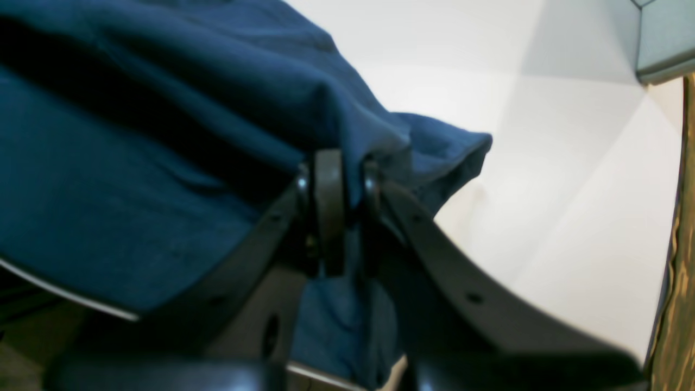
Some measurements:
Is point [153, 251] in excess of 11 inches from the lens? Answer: no
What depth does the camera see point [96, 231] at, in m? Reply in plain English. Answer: From where the picture was taken, point [96, 231] is about 0.148 metres away.
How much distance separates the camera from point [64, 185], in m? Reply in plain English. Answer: Seen from the camera, point [64, 185] lies at a depth of 0.147 metres.
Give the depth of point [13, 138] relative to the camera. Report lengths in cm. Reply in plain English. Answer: The camera sees point [13, 138] at a depth of 14.1 centimetres.
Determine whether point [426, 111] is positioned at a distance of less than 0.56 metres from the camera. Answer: yes
